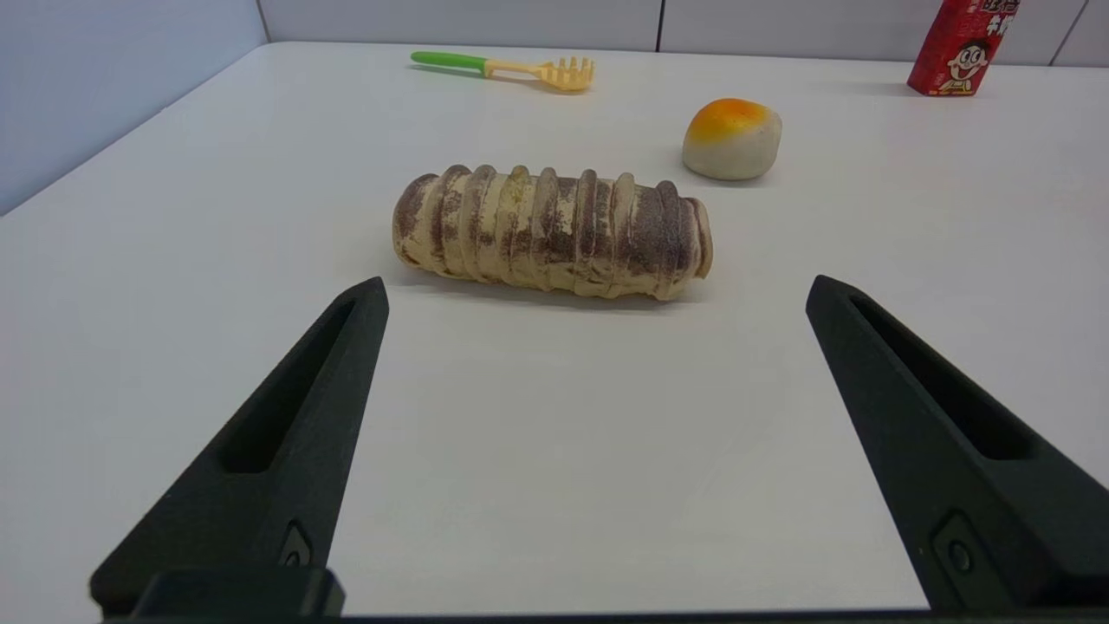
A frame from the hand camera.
Input: what is distance of the striped bread roll to the camera
A. 11 in
B. 6 in
Output: A
Input: How long is the striped bread roll at its longest point?
A. 6 in
B. 29 in
C. 14 in
D. 3 in
Output: A
Input: Ignore everything else; how wide is the striped bread roll?
A. 2 in
B. 1 in
Output: A
